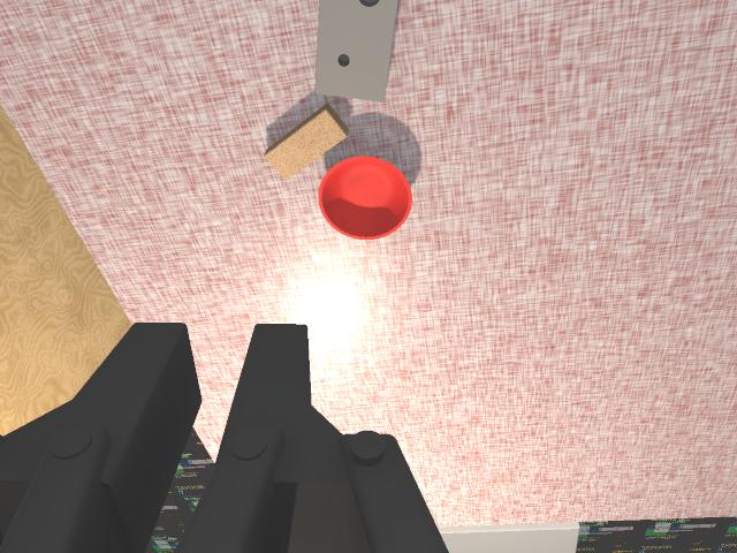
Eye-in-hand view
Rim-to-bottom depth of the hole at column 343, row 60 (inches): 0.6
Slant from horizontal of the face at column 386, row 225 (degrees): 57
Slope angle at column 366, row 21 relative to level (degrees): 0
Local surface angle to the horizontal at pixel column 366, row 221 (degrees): 47
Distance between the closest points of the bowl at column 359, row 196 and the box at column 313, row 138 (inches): 0.5
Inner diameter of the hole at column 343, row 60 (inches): 0.3
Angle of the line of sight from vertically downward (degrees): 37
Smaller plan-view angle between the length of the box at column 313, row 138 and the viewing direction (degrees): 50
